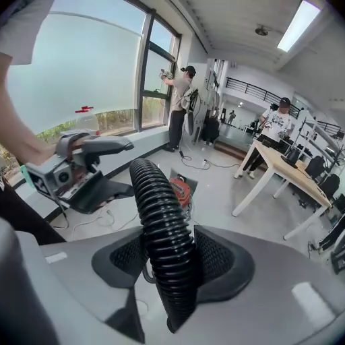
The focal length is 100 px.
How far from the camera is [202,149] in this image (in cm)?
243.0

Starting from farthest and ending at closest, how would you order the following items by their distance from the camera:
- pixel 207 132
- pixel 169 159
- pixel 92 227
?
pixel 207 132, pixel 169 159, pixel 92 227

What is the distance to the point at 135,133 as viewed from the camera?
1.61 metres

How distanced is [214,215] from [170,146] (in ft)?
5.04

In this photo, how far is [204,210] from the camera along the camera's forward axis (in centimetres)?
105.1

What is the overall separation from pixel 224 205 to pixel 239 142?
2.58m

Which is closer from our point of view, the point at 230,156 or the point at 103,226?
the point at 103,226

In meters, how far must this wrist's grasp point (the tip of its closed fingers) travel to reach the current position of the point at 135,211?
0.95

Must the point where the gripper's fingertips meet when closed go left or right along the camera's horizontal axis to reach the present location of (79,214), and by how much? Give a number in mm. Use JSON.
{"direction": "left", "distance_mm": 922}

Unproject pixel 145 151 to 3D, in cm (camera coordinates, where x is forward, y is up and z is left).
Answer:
(165.8, 35.6, 45.5)

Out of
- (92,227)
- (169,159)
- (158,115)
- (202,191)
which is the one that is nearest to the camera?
(92,227)

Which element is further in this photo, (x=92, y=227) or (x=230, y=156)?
(x=230, y=156)

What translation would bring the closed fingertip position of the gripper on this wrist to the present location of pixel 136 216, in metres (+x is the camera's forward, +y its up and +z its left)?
(0.781, -0.359, 0.325)

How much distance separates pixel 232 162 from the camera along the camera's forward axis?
2127mm

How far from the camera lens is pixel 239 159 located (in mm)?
2378

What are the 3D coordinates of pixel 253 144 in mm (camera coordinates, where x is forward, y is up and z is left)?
(1250, 417, -1190)

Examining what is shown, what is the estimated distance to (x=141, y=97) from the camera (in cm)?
137.2

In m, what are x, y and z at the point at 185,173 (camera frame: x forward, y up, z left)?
(1.541, -0.016, -0.199)

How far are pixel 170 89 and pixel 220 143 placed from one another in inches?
74.31

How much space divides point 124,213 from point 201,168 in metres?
1.36

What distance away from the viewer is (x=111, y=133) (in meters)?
1.33

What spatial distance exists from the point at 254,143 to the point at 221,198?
35.90 inches

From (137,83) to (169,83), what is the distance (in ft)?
1.62

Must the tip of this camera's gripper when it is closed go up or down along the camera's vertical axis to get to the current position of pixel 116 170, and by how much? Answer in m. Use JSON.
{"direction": "up", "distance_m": 0.082}

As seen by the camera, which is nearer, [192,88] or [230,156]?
[192,88]

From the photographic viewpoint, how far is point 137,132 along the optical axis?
5.476 ft

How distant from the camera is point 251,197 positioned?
82.0 cm
